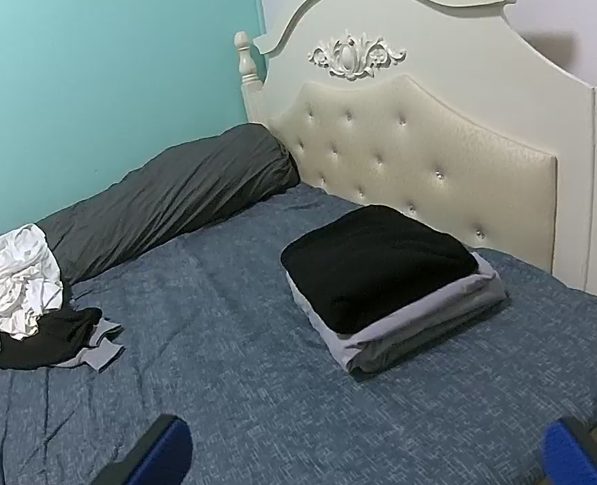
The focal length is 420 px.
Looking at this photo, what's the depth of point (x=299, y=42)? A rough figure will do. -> Depth: 1.10 meters.
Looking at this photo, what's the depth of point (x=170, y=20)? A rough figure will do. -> Depth: 1.35 meters.
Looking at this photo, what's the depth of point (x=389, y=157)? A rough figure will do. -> Depth: 0.92 meters.
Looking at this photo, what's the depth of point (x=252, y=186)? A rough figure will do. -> Depth: 1.29 meters.
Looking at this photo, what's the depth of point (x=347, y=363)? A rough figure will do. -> Depth: 0.53 meters.
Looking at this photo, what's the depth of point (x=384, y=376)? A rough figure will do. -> Depth: 0.54 meters.
